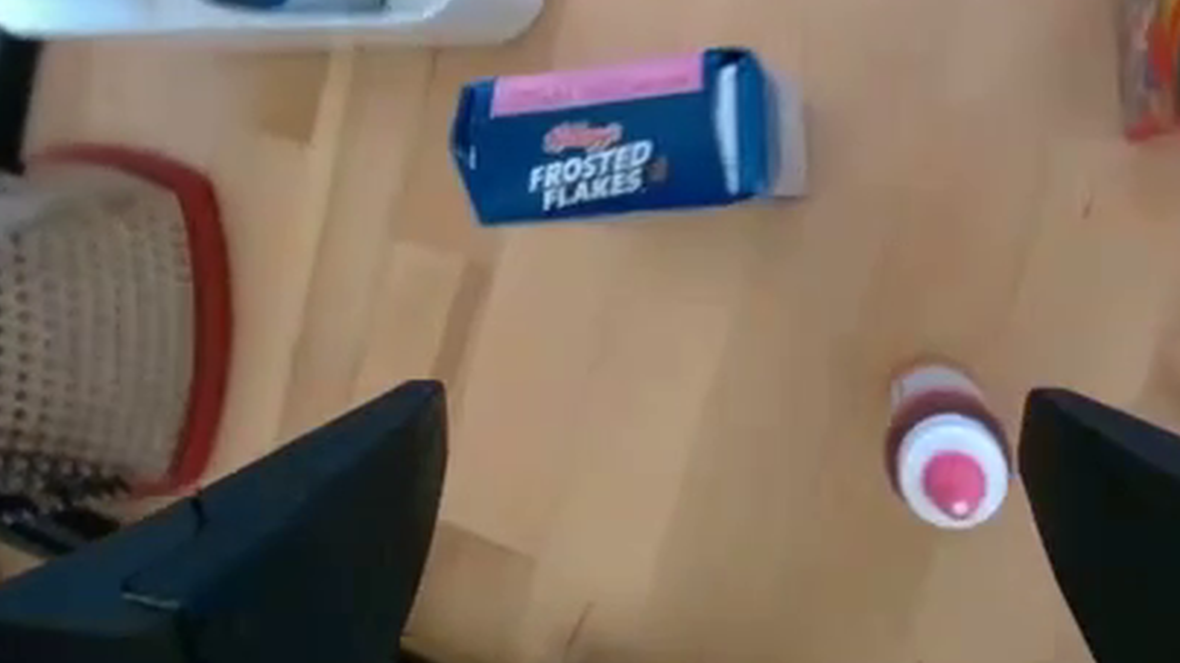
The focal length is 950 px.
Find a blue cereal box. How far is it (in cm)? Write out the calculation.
Pixel: (617, 135)
Edges: (617, 66), (637, 214)
Size in pixels = sqrt((637 - 617)^2 + (214 - 66)^2) = 149 px
Actual size: about 3.6 cm
Depth = focal length * actual size / size in pixels = 950 * 3.6 / 149 = 23.0 cm
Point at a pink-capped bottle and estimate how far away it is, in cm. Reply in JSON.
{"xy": [944, 451], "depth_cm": 24.3}
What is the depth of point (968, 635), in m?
0.34
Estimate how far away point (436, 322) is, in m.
0.38
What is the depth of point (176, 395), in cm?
39.6
